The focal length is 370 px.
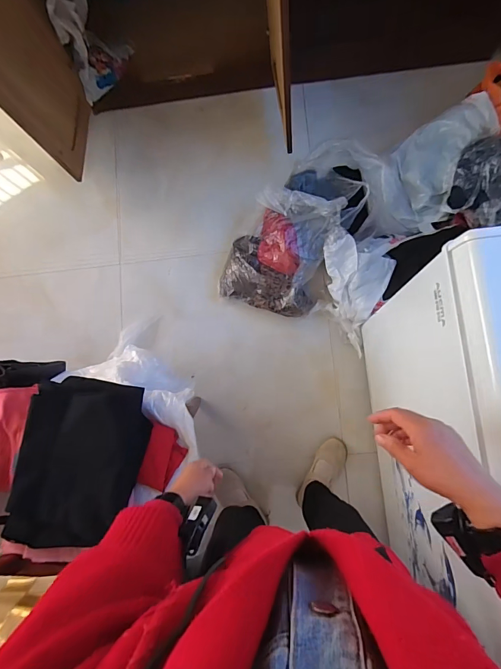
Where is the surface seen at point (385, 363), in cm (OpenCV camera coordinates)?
(44.2, 9.7, 120.4)

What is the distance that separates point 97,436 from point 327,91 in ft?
4.775

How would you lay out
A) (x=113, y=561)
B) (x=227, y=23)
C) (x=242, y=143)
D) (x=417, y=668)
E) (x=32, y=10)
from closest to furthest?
(x=417, y=668) → (x=113, y=561) → (x=32, y=10) → (x=227, y=23) → (x=242, y=143)

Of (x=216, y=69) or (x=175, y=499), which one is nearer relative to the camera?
(x=175, y=499)

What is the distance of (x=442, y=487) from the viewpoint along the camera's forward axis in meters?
0.396

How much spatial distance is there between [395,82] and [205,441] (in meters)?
1.542

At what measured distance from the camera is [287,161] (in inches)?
53.56

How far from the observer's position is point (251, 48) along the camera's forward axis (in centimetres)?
132.2

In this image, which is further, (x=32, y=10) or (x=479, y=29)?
(x=479, y=29)

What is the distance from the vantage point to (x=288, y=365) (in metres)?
1.431

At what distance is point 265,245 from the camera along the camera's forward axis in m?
1.279

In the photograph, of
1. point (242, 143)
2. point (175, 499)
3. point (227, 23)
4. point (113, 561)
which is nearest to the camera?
point (113, 561)

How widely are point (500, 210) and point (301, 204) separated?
22.87 inches

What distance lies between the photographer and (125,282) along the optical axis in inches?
55.82

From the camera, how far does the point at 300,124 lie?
4.683 ft

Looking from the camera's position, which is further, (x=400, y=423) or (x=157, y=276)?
(x=157, y=276)

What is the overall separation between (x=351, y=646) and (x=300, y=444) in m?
1.271

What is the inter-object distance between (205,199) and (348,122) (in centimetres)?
65.7

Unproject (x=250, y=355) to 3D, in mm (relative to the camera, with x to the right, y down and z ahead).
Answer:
(1, 80, 1402)

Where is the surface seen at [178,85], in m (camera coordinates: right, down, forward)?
(-0.274, -0.949, 1.456)

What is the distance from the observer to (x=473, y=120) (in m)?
1.089

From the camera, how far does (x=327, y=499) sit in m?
1.105

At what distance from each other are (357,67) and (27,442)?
5.362ft
